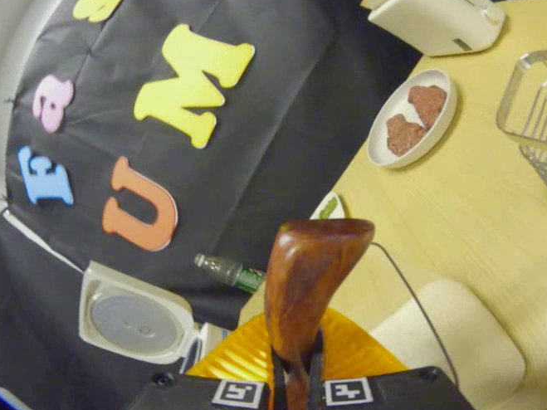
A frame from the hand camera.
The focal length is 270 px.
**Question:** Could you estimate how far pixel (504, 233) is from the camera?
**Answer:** Approximately 6.6in.

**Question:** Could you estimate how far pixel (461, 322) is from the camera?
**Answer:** Approximately 6.3in.

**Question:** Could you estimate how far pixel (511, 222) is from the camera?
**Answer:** Approximately 6.4in.

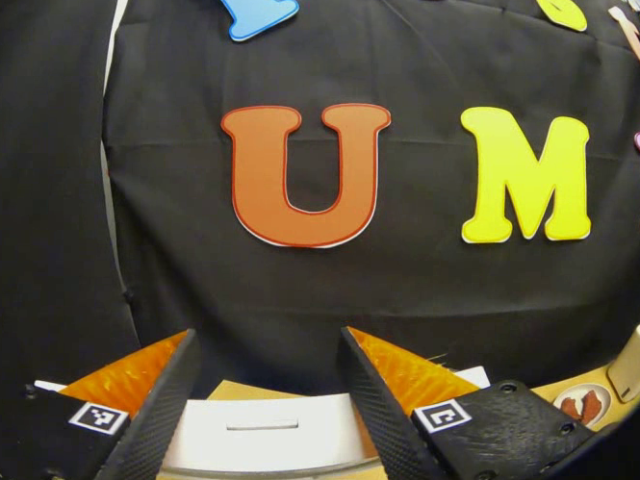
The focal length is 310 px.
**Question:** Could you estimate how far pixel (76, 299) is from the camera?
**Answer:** Approximately 18.2in.

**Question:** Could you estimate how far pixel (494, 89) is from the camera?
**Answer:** Approximately 17.3in.

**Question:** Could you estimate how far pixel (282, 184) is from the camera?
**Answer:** Approximately 20.9in.

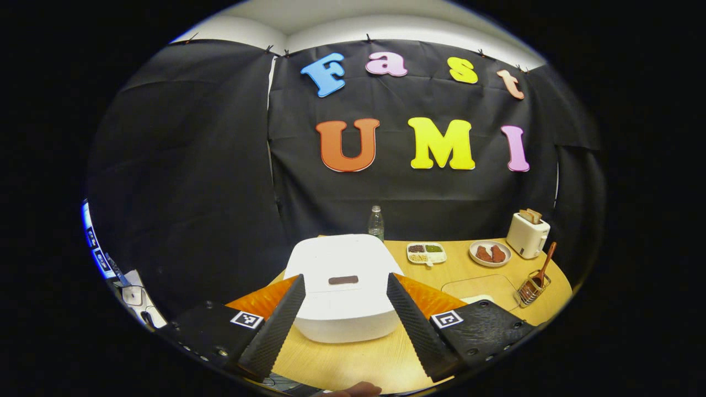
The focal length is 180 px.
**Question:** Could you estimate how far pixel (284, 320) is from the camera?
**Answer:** Approximately 3.2in.

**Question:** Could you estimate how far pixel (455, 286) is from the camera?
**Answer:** Approximately 15.3in.

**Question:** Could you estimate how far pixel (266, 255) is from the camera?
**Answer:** Approximately 32.1in.

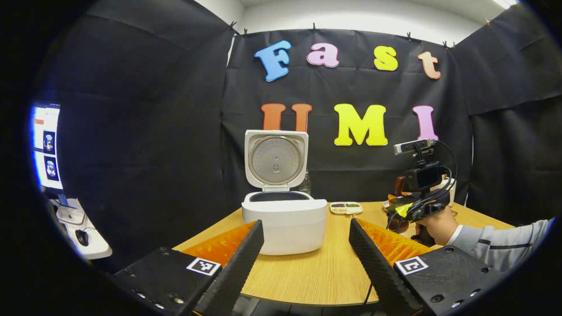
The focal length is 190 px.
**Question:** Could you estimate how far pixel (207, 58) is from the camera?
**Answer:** Approximately 35.6in.

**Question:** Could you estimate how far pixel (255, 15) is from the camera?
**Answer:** Approximately 56.0in.

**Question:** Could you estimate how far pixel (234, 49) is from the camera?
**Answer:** Approximately 42.8in.

